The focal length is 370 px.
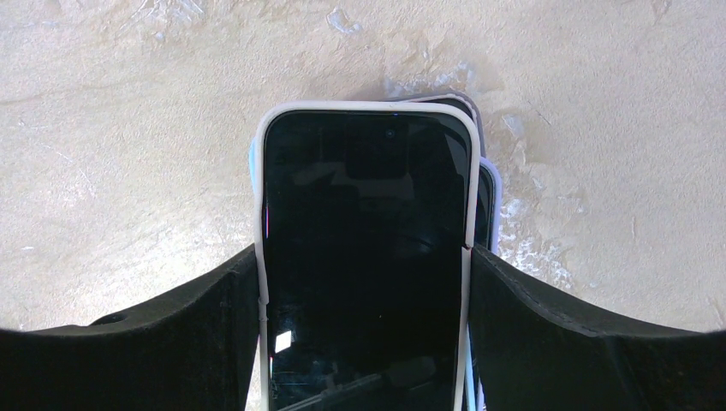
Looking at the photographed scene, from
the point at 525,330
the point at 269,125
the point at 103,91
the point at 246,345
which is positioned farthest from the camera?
the point at 103,91

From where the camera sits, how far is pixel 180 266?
0.594 ft

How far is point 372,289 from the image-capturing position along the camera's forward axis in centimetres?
13.3

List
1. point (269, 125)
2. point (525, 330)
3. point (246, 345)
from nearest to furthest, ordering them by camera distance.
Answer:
1. point (525, 330)
2. point (246, 345)
3. point (269, 125)

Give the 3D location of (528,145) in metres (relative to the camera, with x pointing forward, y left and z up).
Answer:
(0.175, -0.075, 0.031)

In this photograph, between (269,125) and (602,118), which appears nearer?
(269,125)

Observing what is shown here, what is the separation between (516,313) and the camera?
0.266ft

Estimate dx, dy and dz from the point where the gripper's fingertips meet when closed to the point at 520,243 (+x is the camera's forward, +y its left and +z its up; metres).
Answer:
(0.031, -0.075, 0.000)

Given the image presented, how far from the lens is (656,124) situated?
0.570 ft

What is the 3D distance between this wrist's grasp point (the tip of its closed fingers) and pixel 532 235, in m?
0.086

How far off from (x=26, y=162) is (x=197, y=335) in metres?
0.172

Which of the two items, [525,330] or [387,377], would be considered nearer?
[525,330]

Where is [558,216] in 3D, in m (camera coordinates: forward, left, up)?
(0.179, -0.091, -0.002)

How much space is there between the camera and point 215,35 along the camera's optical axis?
6.62 inches

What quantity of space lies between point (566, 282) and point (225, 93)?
187mm

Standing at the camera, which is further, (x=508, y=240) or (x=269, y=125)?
(x=508, y=240)

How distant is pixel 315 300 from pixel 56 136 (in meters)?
0.150

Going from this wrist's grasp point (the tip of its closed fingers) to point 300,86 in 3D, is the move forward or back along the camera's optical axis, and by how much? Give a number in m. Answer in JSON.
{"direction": "forward", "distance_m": 0.021}

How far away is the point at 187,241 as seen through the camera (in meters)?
0.179

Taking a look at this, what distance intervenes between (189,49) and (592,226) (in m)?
0.208

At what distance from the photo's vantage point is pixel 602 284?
183 mm

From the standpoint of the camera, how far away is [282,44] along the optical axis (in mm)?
169

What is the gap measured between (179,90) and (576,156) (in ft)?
0.620

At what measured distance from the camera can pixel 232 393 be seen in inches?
3.51

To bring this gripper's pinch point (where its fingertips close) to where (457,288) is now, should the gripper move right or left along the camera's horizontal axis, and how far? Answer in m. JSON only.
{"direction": "right", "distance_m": 0.030}

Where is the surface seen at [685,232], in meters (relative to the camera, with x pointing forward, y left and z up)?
(0.180, -0.155, -0.010)

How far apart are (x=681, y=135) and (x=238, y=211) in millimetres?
214
